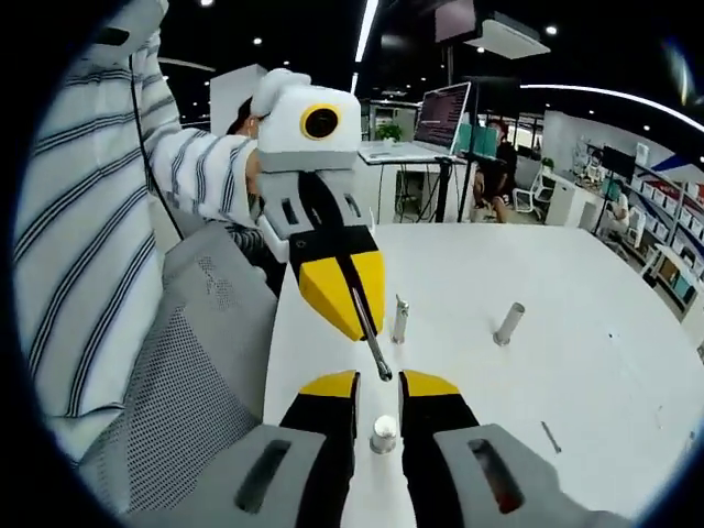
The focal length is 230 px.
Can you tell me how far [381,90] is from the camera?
4.093 metres

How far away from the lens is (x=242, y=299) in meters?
0.296

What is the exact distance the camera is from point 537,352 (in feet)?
0.842

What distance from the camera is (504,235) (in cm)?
56.9

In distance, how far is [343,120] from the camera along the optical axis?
0.133m

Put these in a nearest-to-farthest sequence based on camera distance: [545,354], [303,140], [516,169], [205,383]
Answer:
[303,140], [205,383], [545,354], [516,169]

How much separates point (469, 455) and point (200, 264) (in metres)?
0.315

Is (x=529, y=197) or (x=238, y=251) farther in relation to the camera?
(x=529, y=197)

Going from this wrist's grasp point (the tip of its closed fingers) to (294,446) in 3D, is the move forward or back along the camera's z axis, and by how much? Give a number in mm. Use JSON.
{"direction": "back", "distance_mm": 75}

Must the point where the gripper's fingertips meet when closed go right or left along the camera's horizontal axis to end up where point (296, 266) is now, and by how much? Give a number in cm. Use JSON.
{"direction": "left", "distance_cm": 4.2}

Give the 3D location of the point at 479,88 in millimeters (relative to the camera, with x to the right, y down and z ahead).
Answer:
(878, -1421, 1264)

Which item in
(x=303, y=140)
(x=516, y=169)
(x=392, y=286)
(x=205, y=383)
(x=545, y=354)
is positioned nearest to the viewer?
(x=303, y=140)

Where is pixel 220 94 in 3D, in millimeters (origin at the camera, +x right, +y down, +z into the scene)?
(-2031, -2427, 2045)

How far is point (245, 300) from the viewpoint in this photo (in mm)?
301

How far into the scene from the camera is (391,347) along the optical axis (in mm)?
285

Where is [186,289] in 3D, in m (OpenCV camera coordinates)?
(-0.211, 0.024, 0.213)

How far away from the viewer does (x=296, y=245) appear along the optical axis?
0.124 meters

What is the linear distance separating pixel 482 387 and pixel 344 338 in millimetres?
186

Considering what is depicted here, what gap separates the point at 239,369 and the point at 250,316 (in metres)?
0.081

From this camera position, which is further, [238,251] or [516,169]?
[516,169]

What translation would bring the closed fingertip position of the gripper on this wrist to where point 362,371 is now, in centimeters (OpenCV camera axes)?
(-1.0, 5.8, 13.0)

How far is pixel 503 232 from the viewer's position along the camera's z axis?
589 millimetres

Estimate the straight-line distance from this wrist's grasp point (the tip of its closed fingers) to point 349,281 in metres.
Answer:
0.057

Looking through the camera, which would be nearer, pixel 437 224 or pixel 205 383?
pixel 205 383

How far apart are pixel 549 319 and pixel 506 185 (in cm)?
201.2

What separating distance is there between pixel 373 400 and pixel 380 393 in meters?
0.012

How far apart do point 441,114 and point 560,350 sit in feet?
2.366
